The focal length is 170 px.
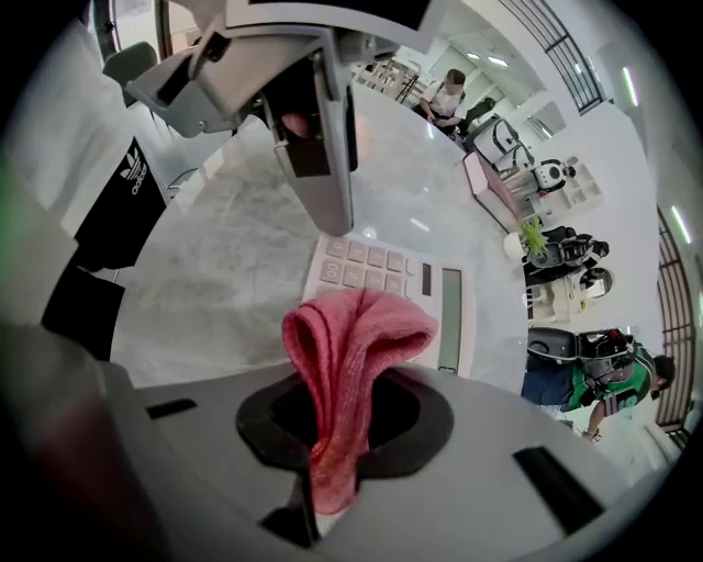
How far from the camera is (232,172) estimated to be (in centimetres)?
12.8

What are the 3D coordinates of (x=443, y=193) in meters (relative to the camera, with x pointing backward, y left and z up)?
(-0.248, -0.161, 0.140)

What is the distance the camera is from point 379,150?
0.695 feet

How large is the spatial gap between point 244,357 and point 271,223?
0.364 ft

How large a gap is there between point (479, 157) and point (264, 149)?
47.1 centimetres

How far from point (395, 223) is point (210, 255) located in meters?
0.187

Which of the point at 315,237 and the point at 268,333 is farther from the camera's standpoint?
the point at 315,237

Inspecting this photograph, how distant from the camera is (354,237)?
0.143 meters

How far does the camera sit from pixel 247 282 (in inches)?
4.57

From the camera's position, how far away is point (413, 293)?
0.456 feet

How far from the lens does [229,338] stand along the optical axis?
10.2cm

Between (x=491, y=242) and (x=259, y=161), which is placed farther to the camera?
(x=491, y=242)

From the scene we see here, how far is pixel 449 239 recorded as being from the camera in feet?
0.722

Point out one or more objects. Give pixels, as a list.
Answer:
- folded red cloth (355,345)

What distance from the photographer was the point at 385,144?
8.79 inches

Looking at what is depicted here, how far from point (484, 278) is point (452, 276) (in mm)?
163

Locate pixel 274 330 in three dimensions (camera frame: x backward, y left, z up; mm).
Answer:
(-116, 58, -43)

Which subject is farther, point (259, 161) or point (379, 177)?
point (379, 177)
